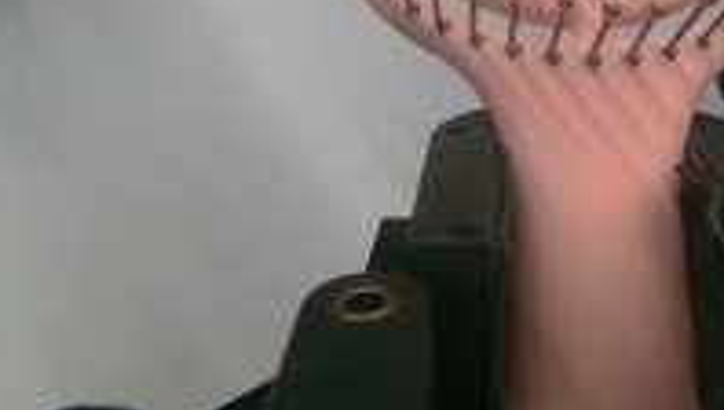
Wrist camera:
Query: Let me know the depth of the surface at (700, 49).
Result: About 8.1 cm.
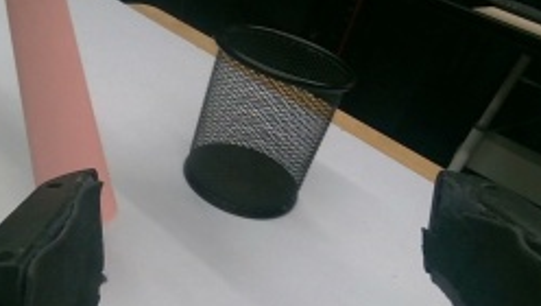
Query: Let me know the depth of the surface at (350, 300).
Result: About 27.0 cm.
